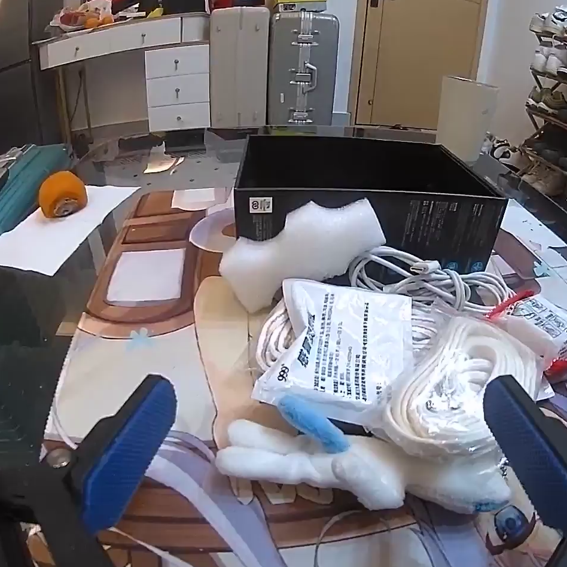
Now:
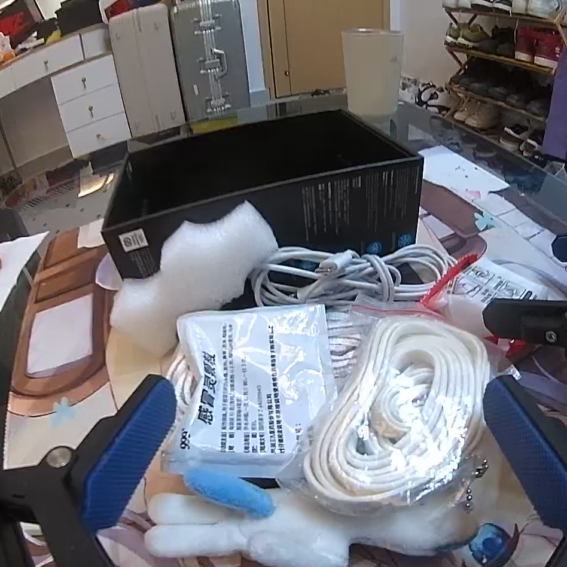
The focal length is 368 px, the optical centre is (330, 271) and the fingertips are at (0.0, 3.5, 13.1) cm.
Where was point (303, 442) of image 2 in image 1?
[382, 397]
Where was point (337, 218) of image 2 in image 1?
[431, 232]
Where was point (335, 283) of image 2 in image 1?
[418, 286]
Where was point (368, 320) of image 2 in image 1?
[444, 318]
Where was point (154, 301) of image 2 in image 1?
[268, 260]
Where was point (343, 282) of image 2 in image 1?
[426, 285]
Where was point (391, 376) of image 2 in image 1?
[461, 359]
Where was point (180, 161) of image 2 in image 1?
[294, 154]
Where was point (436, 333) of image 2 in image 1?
[499, 337]
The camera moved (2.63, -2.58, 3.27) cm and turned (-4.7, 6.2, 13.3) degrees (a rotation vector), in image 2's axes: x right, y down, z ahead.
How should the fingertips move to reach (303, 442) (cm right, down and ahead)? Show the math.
In image 1: (382, 397)
Lens distortion: too large to triangulate
Depth by eye ≈ 12.6 cm
Right of the camera ≈ -1.0 cm
Down from the camera ≈ 6.4 cm
Offset = (right, down, depth) - fingertips = (-1.0, 6.4, 12.6) - (0.0, 3.5, 13.1) = (-1.0, 2.9, -0.5) cm
Between the fingers? no
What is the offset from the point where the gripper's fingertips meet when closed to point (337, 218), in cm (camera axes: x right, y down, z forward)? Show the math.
In image 1: (431, 232)
Lens distortion: too large to triangulate
Depth by eye ≈ 19.9 cm
Right of the camera = (x - centre x) · depth / focal length = (337 - 330) · 19.9 / 368 = 0.4 cm
Down from the camera = (y - centre y) · depth / focal length = (218 - 271) · 19.9 / 368 = -2.9 cm
Offset = (right, down, depth) - fingertips = (0.4, -2.9, 19.9) - (0.0, 3.5, 13.1) = (0.4, -6.4, 6.8) cm
Between the fingers? no
